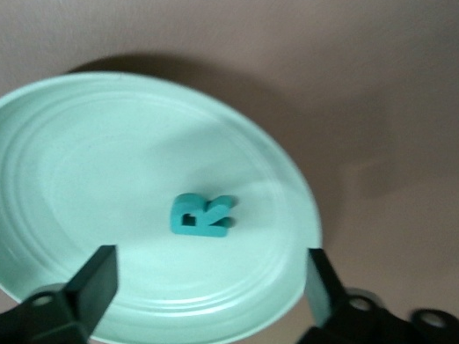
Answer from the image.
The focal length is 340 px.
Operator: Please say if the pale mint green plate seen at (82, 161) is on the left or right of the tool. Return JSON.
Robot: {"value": "left"}
